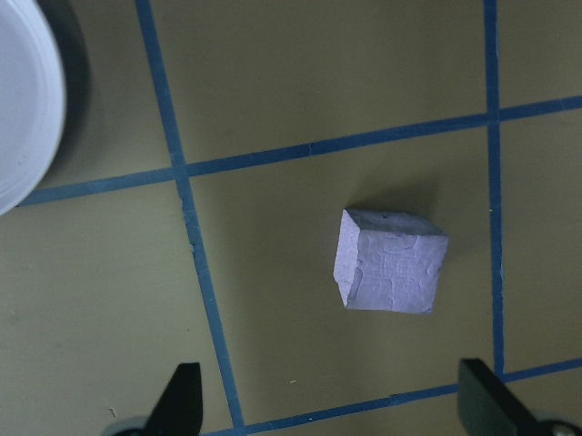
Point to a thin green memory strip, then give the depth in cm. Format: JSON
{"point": null, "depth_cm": null}

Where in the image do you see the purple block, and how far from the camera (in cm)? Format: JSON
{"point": [392, 263], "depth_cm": 29.8}

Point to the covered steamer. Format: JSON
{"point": null}

